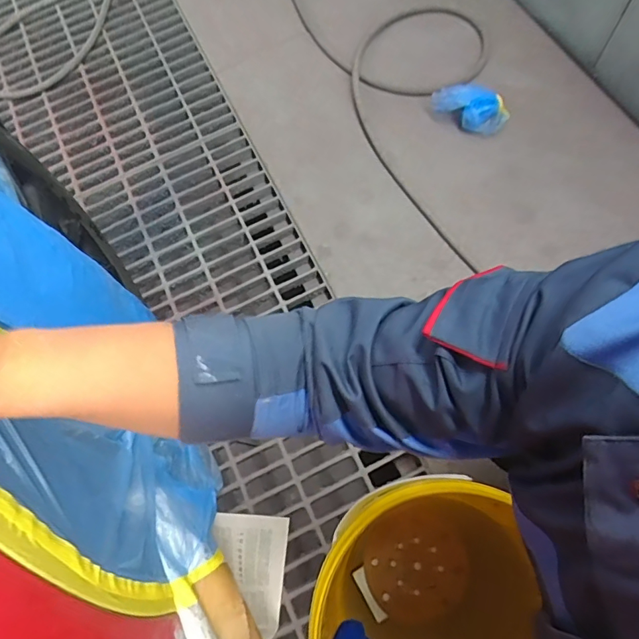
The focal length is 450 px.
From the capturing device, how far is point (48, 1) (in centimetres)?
140.8

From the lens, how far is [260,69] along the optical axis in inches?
48.64

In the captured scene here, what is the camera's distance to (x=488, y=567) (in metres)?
0.632

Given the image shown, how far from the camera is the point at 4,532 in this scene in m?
0.303

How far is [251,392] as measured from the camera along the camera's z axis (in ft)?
1.044

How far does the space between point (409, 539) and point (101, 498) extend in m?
0.424

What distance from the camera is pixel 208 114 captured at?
3.863ft

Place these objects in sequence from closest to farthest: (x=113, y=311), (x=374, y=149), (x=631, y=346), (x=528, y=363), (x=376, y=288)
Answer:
1. (x=631, y=346)
2. (x=528, y=363)
3. (x=113, y=311)
4. (x=376, y=288)
5. (x=374, y=149)

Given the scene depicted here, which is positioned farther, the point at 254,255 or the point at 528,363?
the point at 254,255

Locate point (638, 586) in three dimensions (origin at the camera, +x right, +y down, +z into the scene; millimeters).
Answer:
(126, 106, 180)

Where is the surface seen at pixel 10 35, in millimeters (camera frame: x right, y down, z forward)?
(-922, -847, 1355)

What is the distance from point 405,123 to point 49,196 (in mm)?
755

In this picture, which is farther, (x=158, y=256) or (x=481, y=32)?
(x=481, y=32)

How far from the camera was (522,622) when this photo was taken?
606 millimetres

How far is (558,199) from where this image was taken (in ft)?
3.076

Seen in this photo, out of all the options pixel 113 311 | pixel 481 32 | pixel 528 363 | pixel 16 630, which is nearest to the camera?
pixel 528 363

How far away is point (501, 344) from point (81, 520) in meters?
0.368

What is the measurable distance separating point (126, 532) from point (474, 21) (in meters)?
1.317

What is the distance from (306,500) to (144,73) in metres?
1.204

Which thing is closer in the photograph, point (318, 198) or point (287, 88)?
point (318, 198)

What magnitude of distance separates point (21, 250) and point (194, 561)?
1.377ft

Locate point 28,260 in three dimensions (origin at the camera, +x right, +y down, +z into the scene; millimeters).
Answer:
(-321, -65, 500)

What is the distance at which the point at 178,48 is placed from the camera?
1.282 meters
